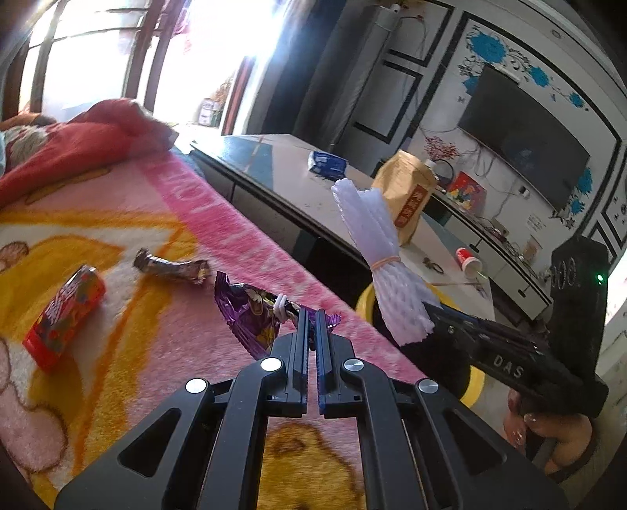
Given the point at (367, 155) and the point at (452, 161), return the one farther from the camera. That would be the point at (367, 155).
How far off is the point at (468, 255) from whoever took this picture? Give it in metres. Approximately 0.765 m.
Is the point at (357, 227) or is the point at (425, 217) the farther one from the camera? My answer is the point at (425, 217).
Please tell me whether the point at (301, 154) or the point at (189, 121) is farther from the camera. The point at (189, 121), by depth.
